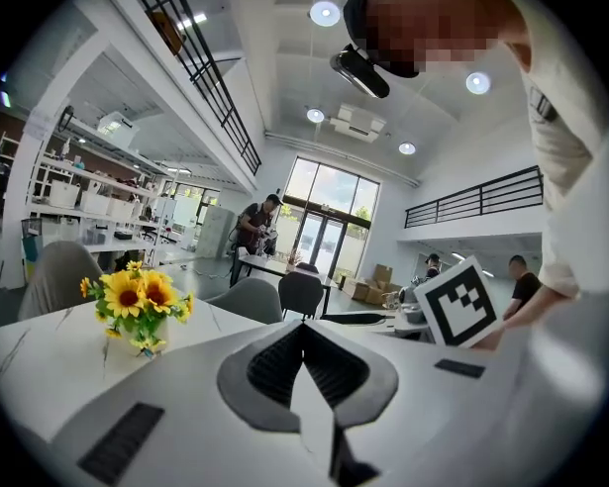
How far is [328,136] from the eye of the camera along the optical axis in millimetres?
4985

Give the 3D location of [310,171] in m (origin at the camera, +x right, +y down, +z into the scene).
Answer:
(0.241, -2.837, 5.577)

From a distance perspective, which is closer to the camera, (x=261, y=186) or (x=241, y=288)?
(x=241, y=288)

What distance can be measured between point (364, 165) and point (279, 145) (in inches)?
137.10

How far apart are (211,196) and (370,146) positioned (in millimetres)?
6784

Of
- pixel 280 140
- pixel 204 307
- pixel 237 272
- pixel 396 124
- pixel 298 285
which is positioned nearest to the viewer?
pixel 204 307

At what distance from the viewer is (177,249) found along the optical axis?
13.622ft

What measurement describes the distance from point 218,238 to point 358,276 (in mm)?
5236

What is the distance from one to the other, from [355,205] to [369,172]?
148.0 centimetres

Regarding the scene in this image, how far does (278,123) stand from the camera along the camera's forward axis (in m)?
5.069

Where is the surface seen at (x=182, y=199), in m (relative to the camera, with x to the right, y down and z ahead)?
(-5.337, -1.967, 5.348)

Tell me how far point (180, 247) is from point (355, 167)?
7.365 m

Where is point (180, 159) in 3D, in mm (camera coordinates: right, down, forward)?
(-3637, -2501, 3315)

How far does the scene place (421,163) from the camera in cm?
471.4

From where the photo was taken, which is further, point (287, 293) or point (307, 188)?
point (307, 188)

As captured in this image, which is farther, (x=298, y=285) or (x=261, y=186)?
(x=261, y=186)

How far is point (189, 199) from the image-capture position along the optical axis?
5.371 metres

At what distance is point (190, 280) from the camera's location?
2.162 metres

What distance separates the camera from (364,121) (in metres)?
3.499

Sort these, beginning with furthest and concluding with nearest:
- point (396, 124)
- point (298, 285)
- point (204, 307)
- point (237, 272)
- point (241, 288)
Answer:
point (396, 124), point (237, 272), point (298, 285), point (241, 288), point (204, 307)

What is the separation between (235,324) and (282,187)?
5.460 meters

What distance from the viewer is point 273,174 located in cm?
531.1

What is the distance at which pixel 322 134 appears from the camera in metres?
4.981
